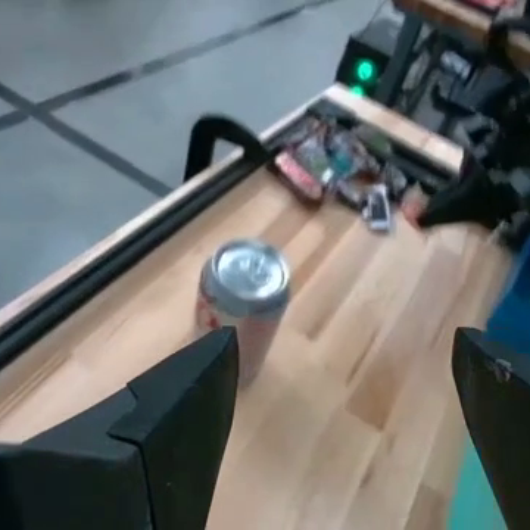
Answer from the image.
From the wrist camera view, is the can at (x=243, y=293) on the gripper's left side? Yes
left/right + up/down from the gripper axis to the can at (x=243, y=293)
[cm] 5.3cm to the left; 6.7cm down
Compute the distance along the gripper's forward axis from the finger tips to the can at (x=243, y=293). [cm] Approximately 19.4cm
